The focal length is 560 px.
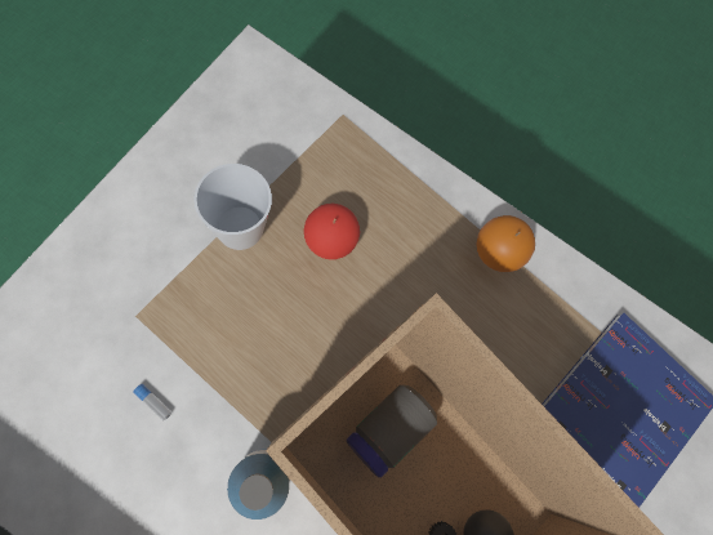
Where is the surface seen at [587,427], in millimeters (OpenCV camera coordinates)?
(287, 199, 695)

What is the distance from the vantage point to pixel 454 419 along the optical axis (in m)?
0.690

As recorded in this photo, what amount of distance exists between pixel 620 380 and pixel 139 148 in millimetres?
696

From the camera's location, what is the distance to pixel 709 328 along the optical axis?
1.438 metres

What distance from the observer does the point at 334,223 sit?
673mm

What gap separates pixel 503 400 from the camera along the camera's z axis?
530 mm

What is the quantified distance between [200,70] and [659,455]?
132.4 cm

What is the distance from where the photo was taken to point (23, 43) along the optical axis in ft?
4.644

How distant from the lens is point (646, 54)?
5.400ft

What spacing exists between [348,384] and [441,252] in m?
0.327

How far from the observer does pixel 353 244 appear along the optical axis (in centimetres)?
69.0

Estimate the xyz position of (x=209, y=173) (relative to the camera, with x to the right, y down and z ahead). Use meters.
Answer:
(-0.168, -0.107, 0.636)

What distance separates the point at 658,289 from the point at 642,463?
2.910ft

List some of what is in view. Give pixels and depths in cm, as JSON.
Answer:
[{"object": "bottle", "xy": [257, 486], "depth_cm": 50.1}, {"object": "book", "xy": [629, 406], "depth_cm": 70.9}]

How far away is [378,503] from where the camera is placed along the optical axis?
653mm

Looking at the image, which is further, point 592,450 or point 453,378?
point 592,450
